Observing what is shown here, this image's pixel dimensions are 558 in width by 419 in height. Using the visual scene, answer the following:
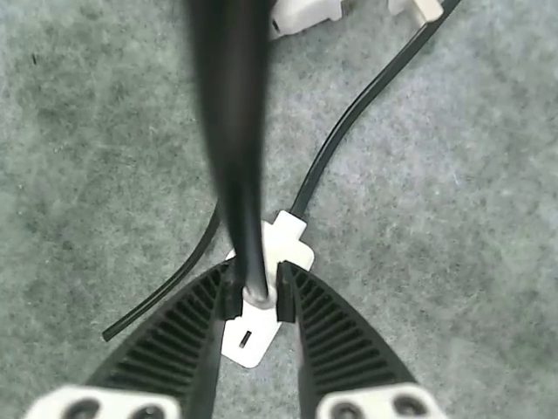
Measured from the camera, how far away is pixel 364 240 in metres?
0.149

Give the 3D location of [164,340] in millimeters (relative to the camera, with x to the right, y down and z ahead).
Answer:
(-28, 30, 90)

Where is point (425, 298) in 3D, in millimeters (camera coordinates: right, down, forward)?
(53, 34, 152)

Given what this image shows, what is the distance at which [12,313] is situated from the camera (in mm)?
150

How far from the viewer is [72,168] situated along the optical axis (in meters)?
0.143

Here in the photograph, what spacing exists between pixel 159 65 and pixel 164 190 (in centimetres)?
4.4

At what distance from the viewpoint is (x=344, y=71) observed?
5.52 inches

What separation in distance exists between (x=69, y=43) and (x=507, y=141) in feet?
0.526

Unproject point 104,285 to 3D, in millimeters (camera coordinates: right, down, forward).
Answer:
(-69, 28, 149)

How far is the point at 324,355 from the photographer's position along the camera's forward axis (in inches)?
3.53

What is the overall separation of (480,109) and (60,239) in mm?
161

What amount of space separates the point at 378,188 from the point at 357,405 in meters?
0.087

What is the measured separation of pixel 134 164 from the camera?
0.471ft

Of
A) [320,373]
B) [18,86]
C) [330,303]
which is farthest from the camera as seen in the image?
[18,86]

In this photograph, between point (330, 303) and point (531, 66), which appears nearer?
point (330, 303)

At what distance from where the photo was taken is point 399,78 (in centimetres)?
14.1

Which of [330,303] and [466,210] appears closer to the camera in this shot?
[330,303]

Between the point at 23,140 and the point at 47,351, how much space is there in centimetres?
8.0

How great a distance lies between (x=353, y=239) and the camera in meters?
0.149

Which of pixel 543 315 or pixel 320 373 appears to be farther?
pixel 543 315

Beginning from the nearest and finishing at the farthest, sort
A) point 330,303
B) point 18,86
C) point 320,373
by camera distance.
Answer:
point 320,373
point 330,303
point 18,86

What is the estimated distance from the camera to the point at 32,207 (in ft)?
0.476

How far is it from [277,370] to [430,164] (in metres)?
0.098
